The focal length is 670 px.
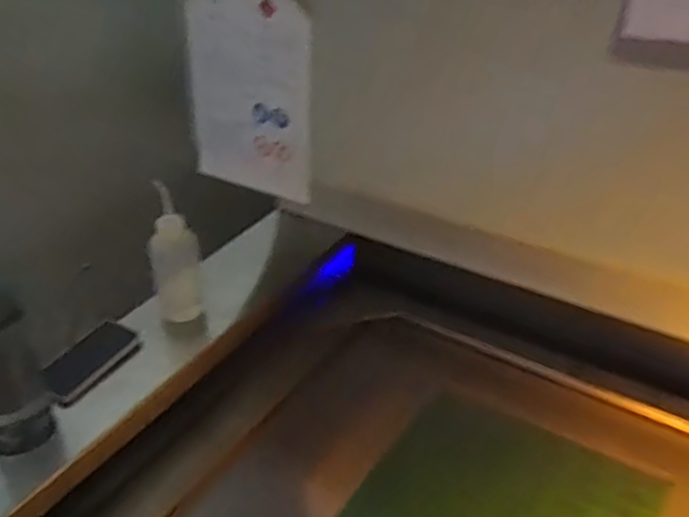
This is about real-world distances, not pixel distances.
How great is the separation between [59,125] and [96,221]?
0.269m

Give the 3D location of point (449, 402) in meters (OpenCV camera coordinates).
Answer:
(0.147, 0.208, 0.999)

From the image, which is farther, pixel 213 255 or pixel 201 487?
pixel 213 255

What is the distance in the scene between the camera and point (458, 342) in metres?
1.082

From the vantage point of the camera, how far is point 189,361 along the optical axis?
0.934 metres

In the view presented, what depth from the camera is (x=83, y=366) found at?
893 mm

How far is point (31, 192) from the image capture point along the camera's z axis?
1.191 metres

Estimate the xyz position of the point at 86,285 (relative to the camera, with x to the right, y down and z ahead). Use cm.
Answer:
(-56.1, 5.8, 138.6)

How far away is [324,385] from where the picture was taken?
1021 millimetres

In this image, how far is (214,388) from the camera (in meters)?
0.982

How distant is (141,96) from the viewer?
4.275ft

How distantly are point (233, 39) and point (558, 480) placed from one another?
706 mm

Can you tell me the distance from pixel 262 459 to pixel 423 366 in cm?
29.2

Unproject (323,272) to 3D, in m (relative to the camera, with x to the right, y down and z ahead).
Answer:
(-0.039, 0.025, 1.169)

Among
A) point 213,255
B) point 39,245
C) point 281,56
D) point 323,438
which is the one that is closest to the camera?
point 281,56

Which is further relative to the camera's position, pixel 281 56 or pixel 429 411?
pixel 429 411

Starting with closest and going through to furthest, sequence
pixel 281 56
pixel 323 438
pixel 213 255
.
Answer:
pixel 281 56
pixel 323 438
pixel 213 255

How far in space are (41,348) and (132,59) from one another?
2.116ft

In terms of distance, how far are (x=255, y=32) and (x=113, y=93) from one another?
0.497 m

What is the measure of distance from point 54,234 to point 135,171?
228mm

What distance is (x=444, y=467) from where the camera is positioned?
915mm

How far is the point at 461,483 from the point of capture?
35.18 inches
